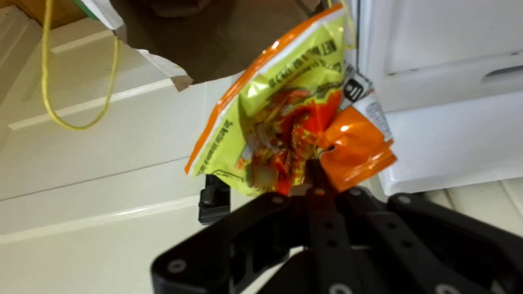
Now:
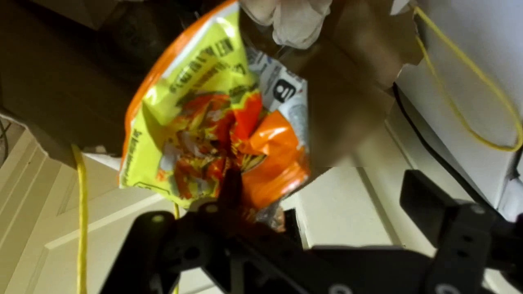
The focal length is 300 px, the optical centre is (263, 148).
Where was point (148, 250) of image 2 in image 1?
on the gripper
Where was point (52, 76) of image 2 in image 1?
out of view
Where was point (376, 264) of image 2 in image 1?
on the gripper
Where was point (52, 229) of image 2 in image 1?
[16, 113]
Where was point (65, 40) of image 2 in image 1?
out of view
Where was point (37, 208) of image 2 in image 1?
[2, 92]
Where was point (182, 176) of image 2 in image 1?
moved
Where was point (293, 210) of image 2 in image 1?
hidden
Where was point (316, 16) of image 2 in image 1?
out of view
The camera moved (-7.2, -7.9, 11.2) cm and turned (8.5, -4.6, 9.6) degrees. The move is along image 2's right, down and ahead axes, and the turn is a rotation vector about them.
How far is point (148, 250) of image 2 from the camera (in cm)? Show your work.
Match in image 1: it moves with the camera, so can't triangulate
Depth ≈ 9.1 cm
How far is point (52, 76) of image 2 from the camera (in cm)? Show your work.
Match in image 1: out of view, so can't triangulate
Depth ≈ 18.0 cm
